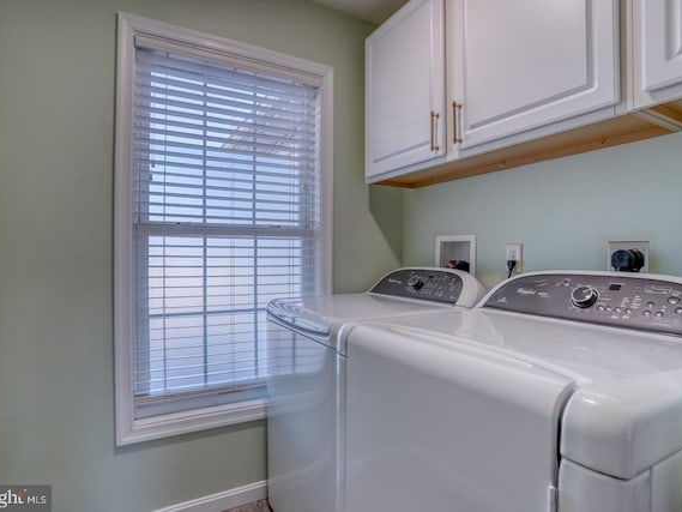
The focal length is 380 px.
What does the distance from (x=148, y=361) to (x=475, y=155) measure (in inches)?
60.6

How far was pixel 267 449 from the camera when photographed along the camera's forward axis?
1791 millimetres

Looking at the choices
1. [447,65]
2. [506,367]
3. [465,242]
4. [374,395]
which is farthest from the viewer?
[465,242]

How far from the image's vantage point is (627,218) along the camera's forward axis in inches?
47.2

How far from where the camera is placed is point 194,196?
170 cm

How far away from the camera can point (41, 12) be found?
4.63ft

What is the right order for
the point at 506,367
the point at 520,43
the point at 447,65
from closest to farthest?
the point at 506,367 < the point at 520,43 < the point at 447,65

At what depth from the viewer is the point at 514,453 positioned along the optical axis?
579mm

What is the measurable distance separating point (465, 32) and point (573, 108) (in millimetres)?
531

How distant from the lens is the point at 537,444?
546 millimetres

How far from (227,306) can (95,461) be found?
0.75 metres

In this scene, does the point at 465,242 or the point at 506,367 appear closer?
the point at 506,367

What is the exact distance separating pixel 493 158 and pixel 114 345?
5.43ft

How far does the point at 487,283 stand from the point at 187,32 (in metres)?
1.67

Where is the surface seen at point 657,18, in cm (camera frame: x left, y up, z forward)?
(-73, 55, 86)

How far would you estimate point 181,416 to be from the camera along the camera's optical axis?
64.9 inches

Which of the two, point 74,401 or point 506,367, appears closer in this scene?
point 506,367

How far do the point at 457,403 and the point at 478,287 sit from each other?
91cm

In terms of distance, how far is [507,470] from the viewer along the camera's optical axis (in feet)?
1.93

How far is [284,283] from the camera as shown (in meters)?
1.92

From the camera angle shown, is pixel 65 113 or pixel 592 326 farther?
pixel 65 113

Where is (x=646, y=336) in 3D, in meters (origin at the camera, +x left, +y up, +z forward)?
(-0.71, -0.19, 0.86)

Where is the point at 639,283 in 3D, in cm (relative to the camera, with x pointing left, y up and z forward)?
(-79, -7, 99)
